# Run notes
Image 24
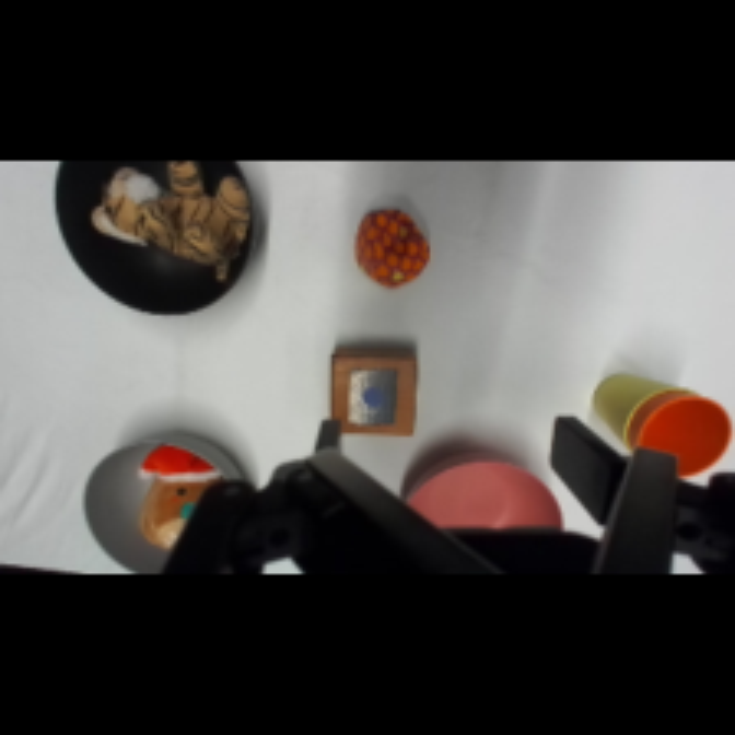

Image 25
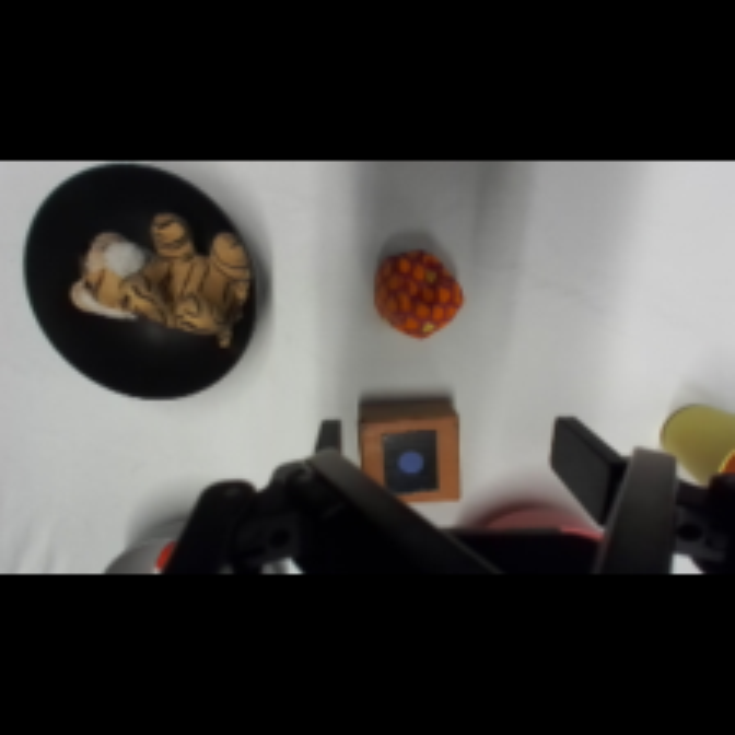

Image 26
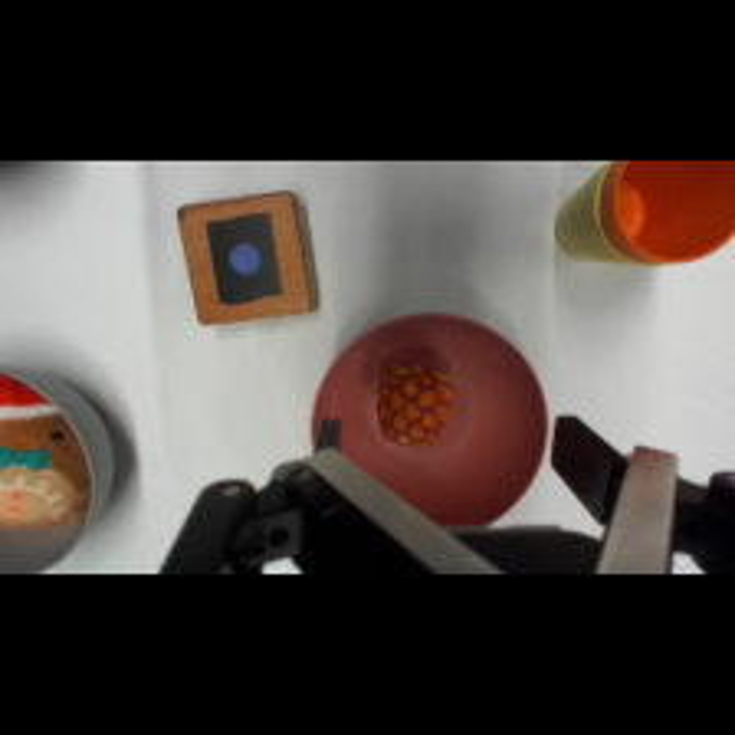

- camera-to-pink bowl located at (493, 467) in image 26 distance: 13.0 inches.
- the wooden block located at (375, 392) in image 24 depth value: 16.3 inches.
